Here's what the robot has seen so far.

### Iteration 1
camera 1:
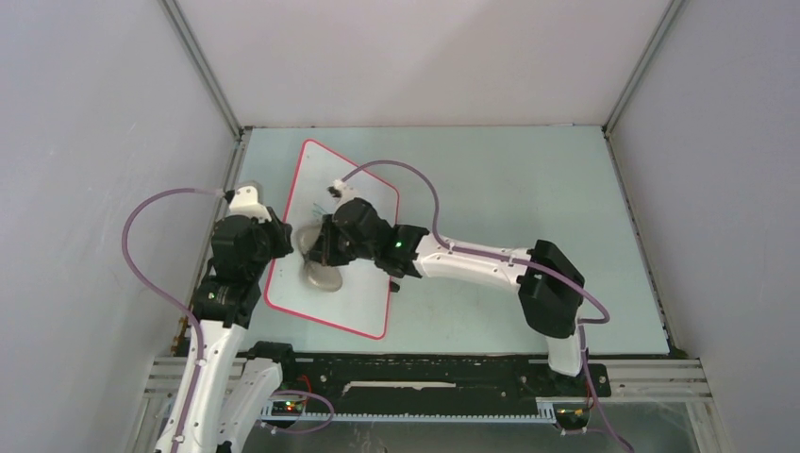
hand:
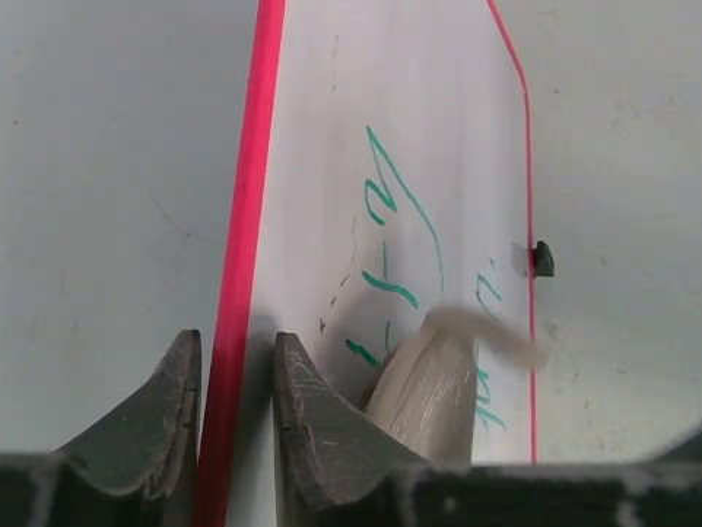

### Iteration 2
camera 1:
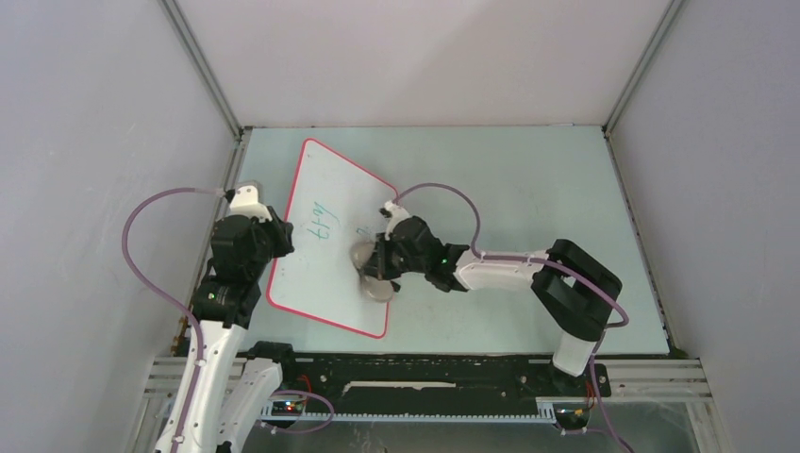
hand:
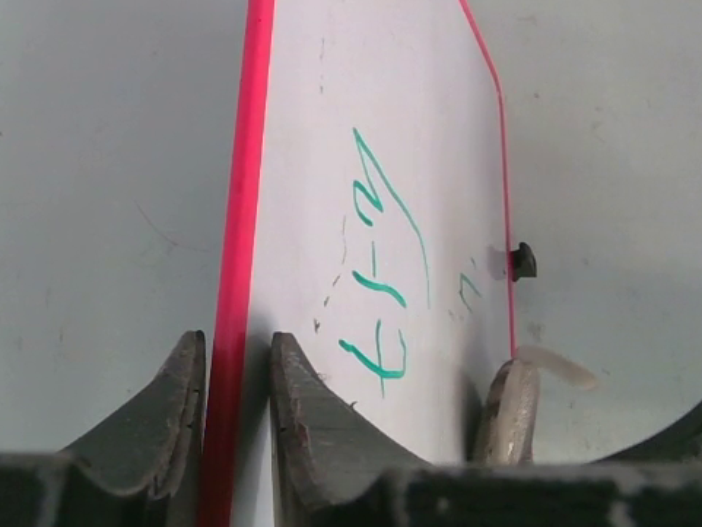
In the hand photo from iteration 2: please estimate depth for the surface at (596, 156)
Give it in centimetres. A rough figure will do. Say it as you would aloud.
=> Fifty-one centimetres
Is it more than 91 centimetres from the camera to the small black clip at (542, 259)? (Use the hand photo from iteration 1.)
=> No
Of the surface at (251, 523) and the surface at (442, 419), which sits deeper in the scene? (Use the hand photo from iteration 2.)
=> The surface at (442, 419)
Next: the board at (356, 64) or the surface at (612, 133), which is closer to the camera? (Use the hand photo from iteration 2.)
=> The board at (356, 64)
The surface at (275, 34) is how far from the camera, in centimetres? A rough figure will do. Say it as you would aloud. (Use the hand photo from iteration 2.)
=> Seventeen centimetres
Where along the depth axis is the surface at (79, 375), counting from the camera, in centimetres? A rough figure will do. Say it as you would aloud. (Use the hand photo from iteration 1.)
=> Thirty-two centimetres
